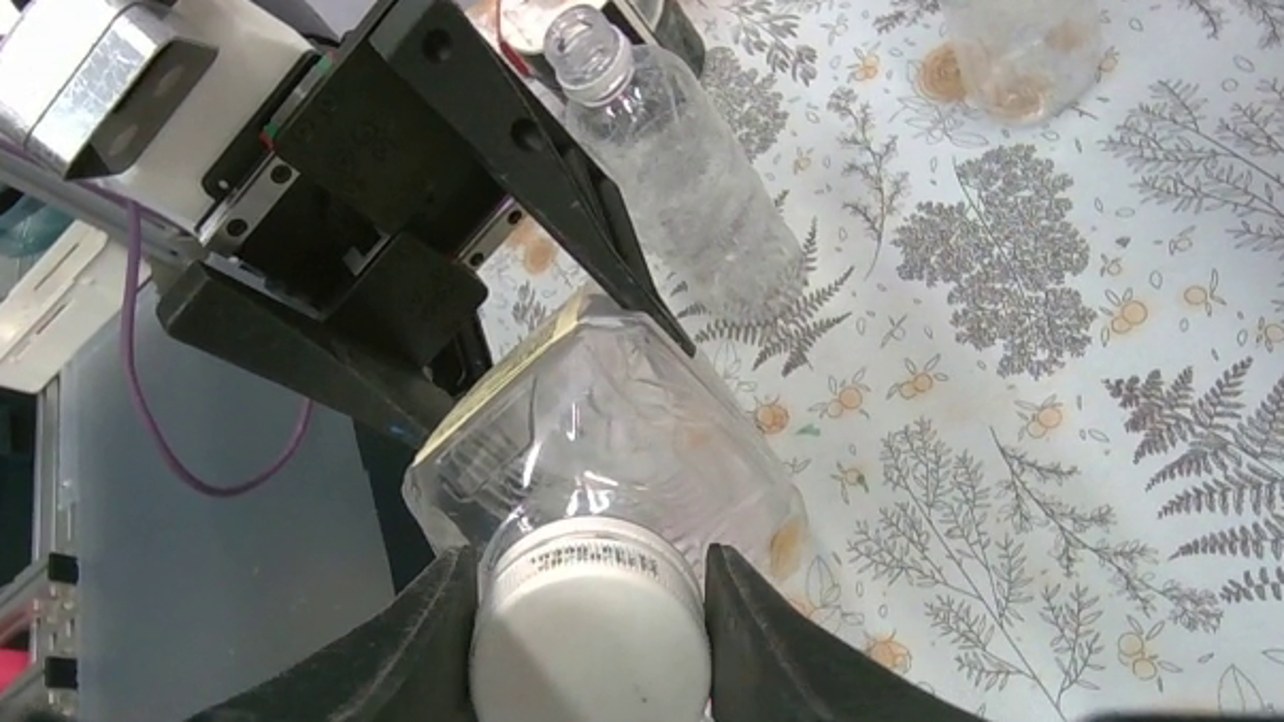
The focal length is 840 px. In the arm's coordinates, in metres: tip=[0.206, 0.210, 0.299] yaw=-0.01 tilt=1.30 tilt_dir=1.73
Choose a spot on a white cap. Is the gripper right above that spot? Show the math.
White cap: pixel (590, 659)
Going straight down, the gripper lands at: (595, 564)
Gap right in the picture: about 0.005 m
Gap up in the picture: about -0.018 m
Picture right, in the arm's axes = (cos(yaw), sin(yaw)) = (cos(-0.01), sin(-0.01)) = (1.000, -0.010)
Picture up, in the arm's axes = (-sin(yaw), cos(yaw)) = (0.010, 1.000)
Move = gap right * picture right + gap up * picture up = 0.005 * (1.000, -0.010) + (-0.018) * (0.010, 1.000) = (0.005, -0.018) m
Goal = tip + move = (0.206, 0.210) + (0.005, -0.018) = (0.211, 0.192) m
Distance to move = sqrt(0.005^2 + (-0.018)^2) = 0.019 m
Lined up (within 0.02 m)? 0.019 < 0.02, so yes
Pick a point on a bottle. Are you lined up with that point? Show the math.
Bottle: pixel (637, 111)
Going straight down, the gripper lands at: (595, 564)
Gap right in the picture: about -0.048 m (measured parallel to the ground, though from here the point appears right of the landing spot)
Gap up in the picture: about 0.219 m
Picture right, in the arm's axes = (cos(yaw), sin(yaw)) = (cos(-0.01), sin(-0.01)) = (1.000, -0.010)
Picture up, in the arm's axes = (-sin(yaw), cos(yaw)) = (0.010, 1.000)
Move = gap right * picture right + gap up * picture up = -0.048 * (1.000, -0.010) + 0.219 * (0.010, 1.000) = (-0.046, 0.219) m
Goal = tip + move = (0.206, 0.210) + (-0.046, 0.219) = (0.160, 0.429) m
Distance to move = sqrt((-0.046)^2 + 0.219^2) = 0.224 m
Lined up (within 0.02 m)? 0.224 >= 0.02, so no
